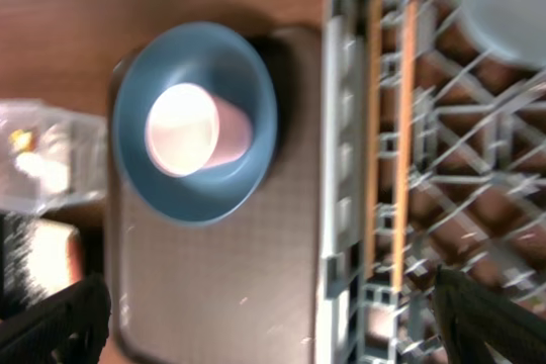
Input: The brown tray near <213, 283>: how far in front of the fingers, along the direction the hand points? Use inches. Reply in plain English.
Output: To be level with the brown tray near <213, 283>, the gripper must still advance 9.0 inches.
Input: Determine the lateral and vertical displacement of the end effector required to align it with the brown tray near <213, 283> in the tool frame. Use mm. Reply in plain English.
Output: Aligning the claw with the brown tray near <213, 283> in the tool frame takes 60 millimetres left and 199 millimetres down.
